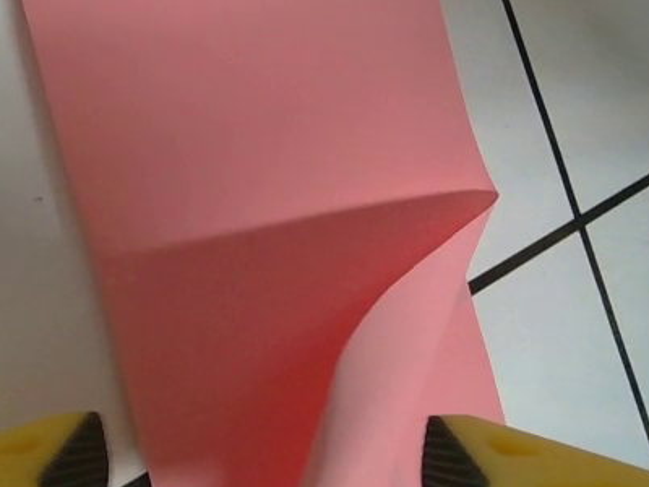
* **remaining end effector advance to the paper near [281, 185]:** 2.6 in.
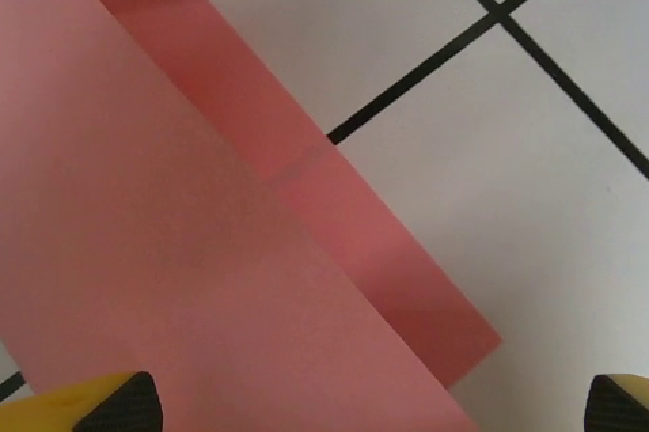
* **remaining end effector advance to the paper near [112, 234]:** 2.1 in.
